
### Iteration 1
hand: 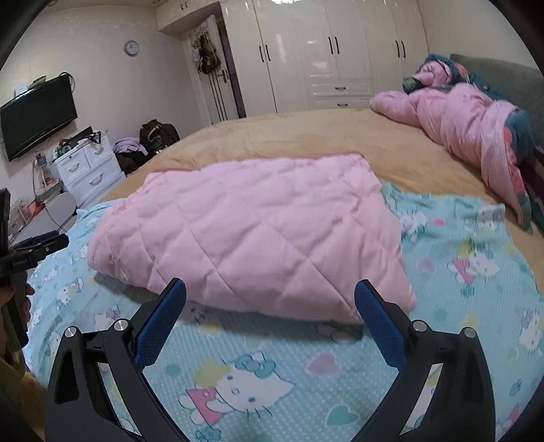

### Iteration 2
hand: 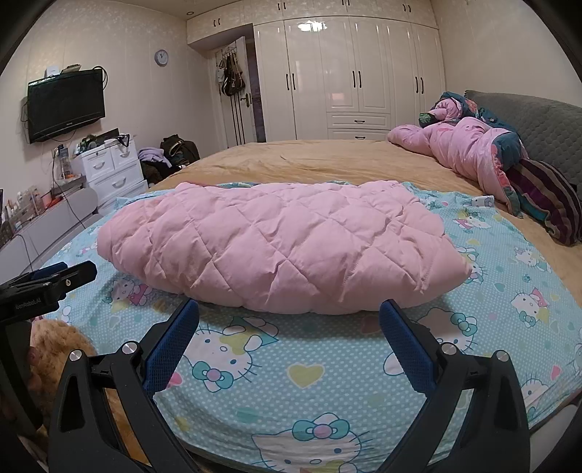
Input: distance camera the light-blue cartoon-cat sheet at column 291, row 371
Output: roughly 20.3 centimeters
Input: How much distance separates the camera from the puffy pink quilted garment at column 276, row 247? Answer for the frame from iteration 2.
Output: roughly 25.3 centimeters
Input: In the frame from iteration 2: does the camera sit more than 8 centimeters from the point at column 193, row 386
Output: yes
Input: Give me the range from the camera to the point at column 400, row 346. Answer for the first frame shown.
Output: roughly 5.7 centimeters
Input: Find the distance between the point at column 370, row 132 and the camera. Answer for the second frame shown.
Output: roughly 239.9 centimeters
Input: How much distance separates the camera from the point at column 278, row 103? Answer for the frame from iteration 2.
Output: roughly 240.4 centimeters
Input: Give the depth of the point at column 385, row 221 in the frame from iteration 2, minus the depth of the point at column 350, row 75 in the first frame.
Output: -153.6 centimeters
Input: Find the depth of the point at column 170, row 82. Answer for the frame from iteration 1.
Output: roughly 223.4 centimeters
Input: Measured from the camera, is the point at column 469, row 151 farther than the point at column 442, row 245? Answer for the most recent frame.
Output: yes
